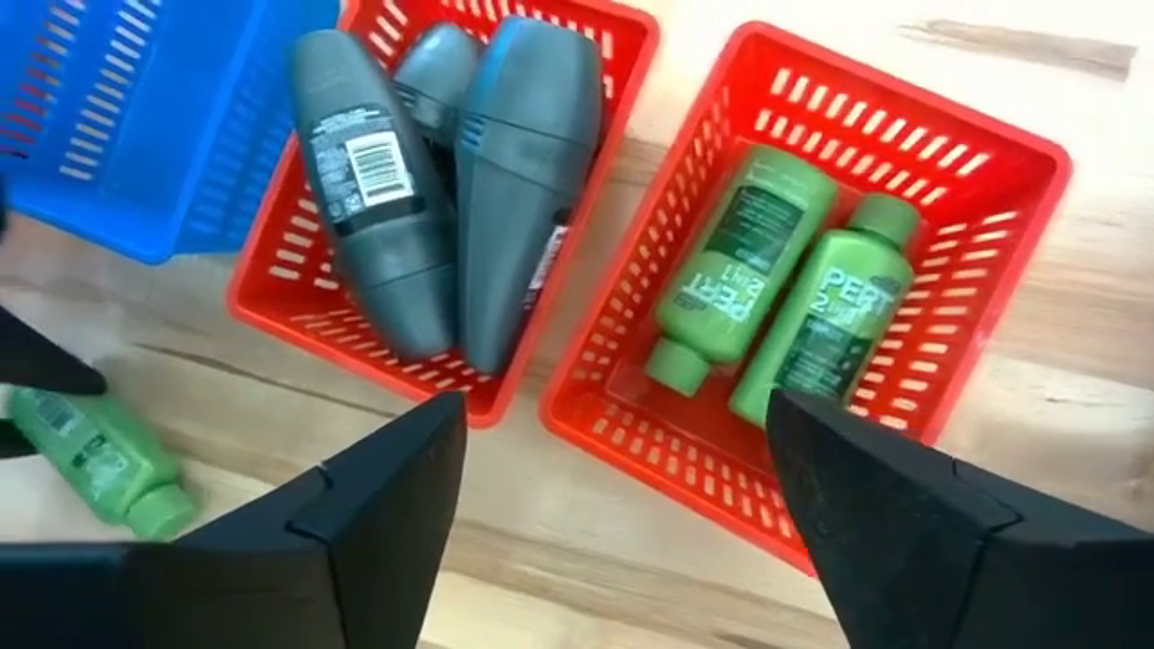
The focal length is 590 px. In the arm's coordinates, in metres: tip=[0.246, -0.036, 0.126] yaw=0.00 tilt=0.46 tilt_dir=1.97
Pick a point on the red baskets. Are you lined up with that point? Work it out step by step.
Red baskets: pixel (942, 152)
Going straight down, the gripper lands at: (661, 388)
Error right in the image ≈ 0.100 m
Error up in the image ≈ 0.085 m
Image right, in the arm's axes = (cos(yaw), sin(yaw)) = (cos(0.00), sin(0.00)) = (1.000, 0.000)
Image up, in the arm's axes = (-sin(yaw), cos(yaw)) = (0.000, 1.000)
Move = error right × image right + error up × image up = 0.100 × (1.000, 0.000) + 0.085 × (0.000, 1.000) = (0.100, 0.085) m
New position = tip + move = (0.246, -0.036) + (0.100, 0.085) = (0.346, 0.049) m
Length of the move = √(0.100² + 0.085²) = 0.131 m
Lined up (within 0.02 m)? 0.131 ≥ 0.02, so no
